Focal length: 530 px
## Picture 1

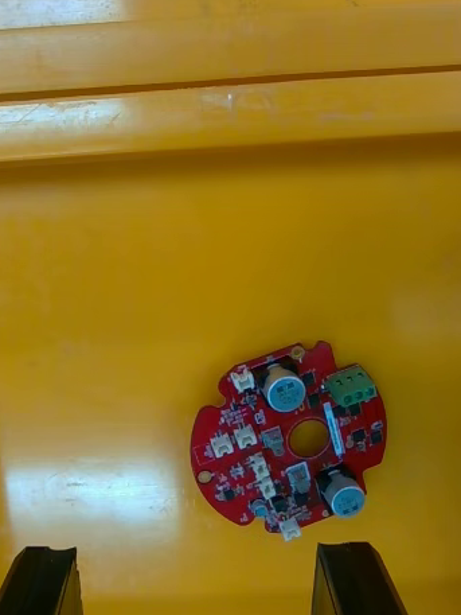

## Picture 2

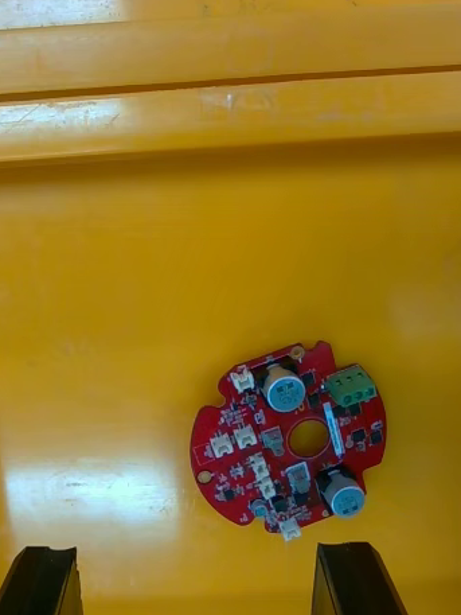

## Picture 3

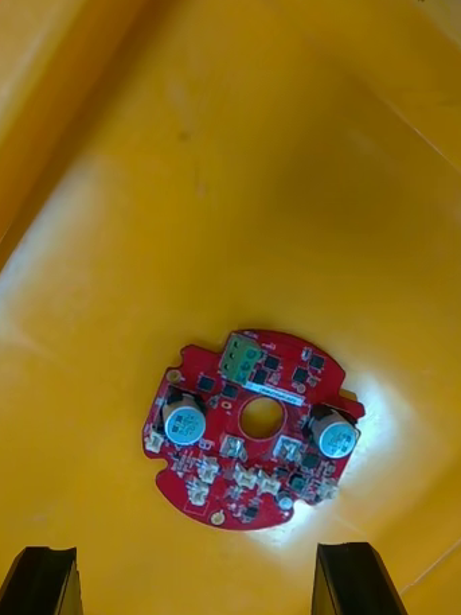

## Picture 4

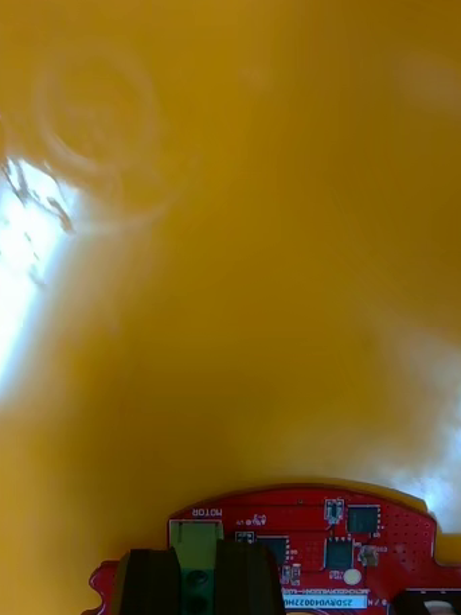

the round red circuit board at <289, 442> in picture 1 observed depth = 0.24 meters
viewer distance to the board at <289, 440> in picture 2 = 0.24 meters
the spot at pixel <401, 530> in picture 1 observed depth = 0.27 meters
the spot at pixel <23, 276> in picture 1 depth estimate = 0.22 meters
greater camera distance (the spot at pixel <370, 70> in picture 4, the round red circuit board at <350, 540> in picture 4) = The round red circuit board at <350, 540> in picture 4
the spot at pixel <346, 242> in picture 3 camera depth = 0.21 meters
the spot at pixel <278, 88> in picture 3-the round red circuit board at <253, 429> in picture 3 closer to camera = The spot at pixel <278, 88> in picture 3
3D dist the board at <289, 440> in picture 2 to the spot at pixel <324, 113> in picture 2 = 0.15 meters
